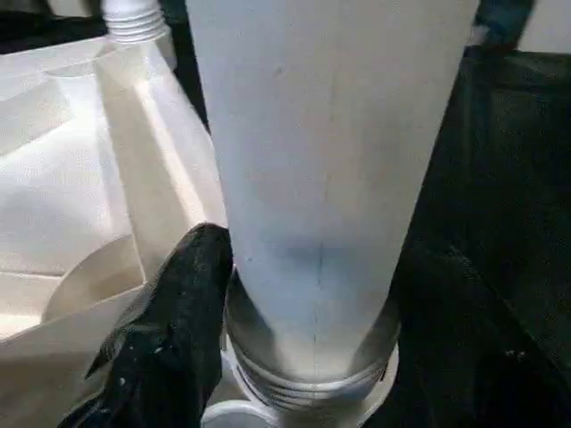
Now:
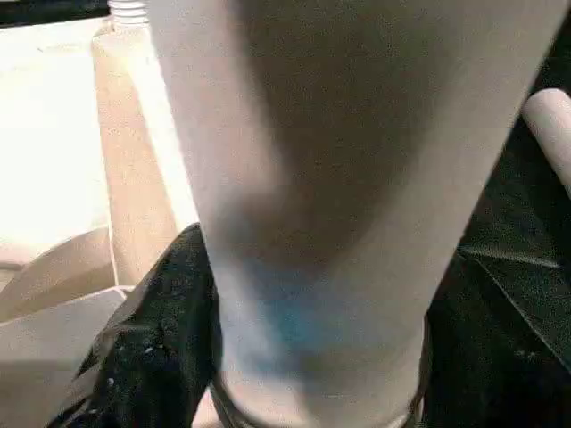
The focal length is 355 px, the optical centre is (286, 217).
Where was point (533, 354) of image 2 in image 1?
on the gripper
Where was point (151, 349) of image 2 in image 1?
on the gripper
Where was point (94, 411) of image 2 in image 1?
on the gripper
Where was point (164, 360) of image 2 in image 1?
on the gripper
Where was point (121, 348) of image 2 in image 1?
on the gripper
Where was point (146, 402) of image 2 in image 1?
on the gripper
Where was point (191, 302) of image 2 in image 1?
on the gripper
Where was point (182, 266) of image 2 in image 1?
on the gripper
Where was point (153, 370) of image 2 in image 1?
on the gripper
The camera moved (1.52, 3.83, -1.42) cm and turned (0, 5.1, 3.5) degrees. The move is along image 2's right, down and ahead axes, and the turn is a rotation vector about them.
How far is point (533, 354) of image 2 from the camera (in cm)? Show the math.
Same point in image 1: it moves with the camera, so can't triangulate
Depth ≈ 5.9 cm
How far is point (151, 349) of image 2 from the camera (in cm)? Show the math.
Same point in image 1: it moves with the camera, so can't triangulate
Depth ≈ 6.0 cm
